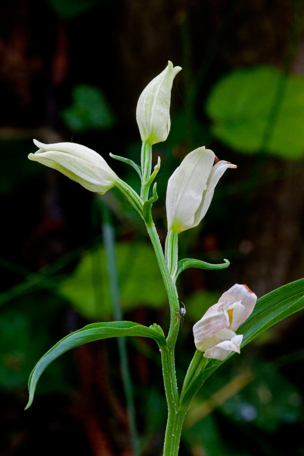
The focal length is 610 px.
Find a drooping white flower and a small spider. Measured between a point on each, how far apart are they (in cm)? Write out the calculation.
Drooping white flower: pixel (76, 164), depth ≈ 14.3 cm
Small spider: pixel (180, 314), depth ≈ 13.6 cm
Difference across the image ≈ 4.2 cm
Depth difference = 14.3 - 13.6 = 0.7 cm
Straight-line distance = √(difference across the image² + depth difference²) = √(4.2² + 0.7²) = 4.3 cm
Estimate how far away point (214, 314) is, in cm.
12.6
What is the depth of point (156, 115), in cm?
14.9
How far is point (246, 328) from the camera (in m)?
0.137
